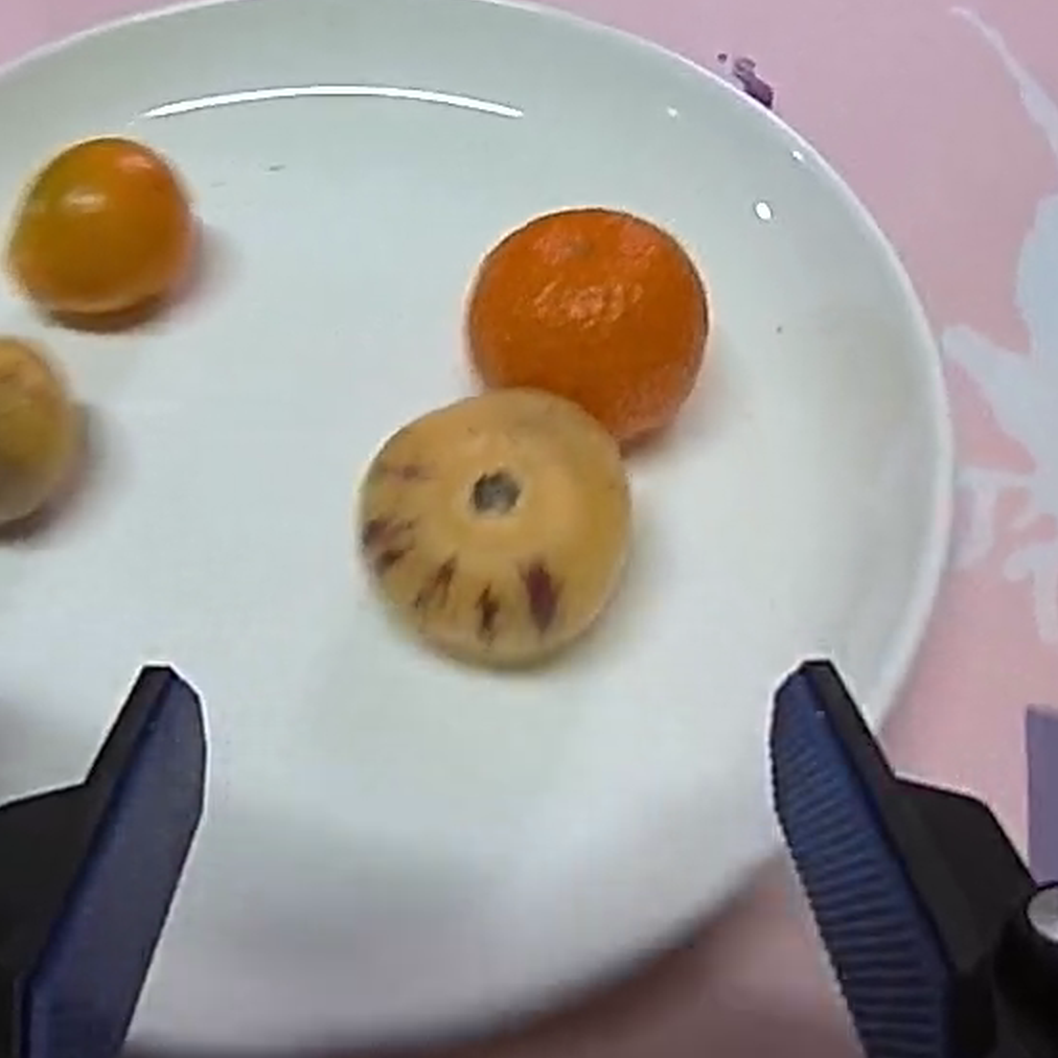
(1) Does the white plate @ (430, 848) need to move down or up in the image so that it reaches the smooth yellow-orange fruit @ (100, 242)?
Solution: up
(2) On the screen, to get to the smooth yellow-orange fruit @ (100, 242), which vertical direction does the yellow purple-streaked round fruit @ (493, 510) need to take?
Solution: up
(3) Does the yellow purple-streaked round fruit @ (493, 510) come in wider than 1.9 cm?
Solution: yes
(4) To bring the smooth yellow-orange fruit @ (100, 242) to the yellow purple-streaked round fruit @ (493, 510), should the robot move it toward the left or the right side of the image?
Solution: right
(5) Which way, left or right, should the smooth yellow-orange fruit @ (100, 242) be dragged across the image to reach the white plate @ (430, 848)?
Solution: right
